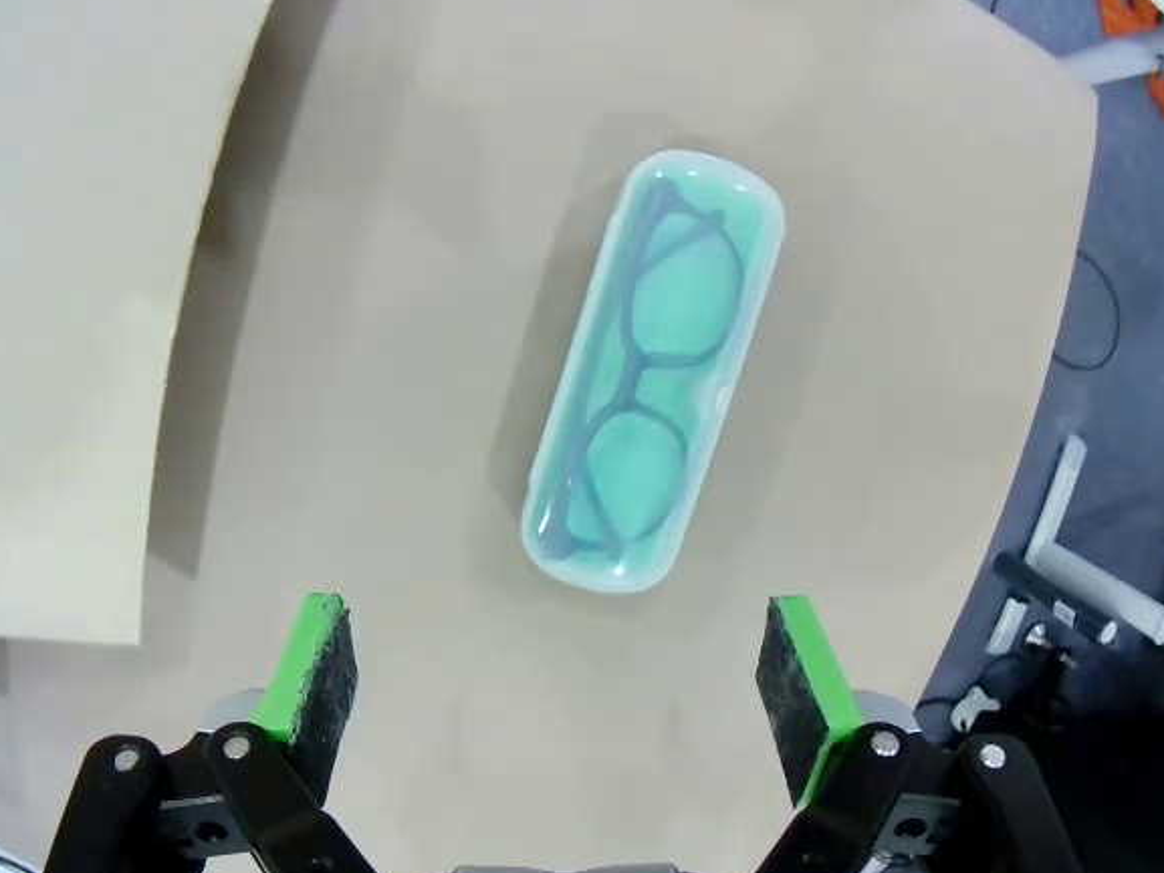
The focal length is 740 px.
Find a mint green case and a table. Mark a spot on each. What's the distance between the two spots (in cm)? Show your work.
Mint green case: pixel (656, 369), depth ≈ 26.6 cm
Table: pixel (370, 539), depth ≈ 30.0 cm
Offset in the image plane ≈ 13.3 cm
Depth offset = 30.0 - 26.6 = 3.4 cm
Total distance = sqrt(offset in the image plane^2 + depth offset^2) = sqrt(13.3^2 + 3.4^2) = 13.7 cm
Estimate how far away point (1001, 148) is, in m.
0.245
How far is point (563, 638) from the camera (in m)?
0.297
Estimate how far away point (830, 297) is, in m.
0.264
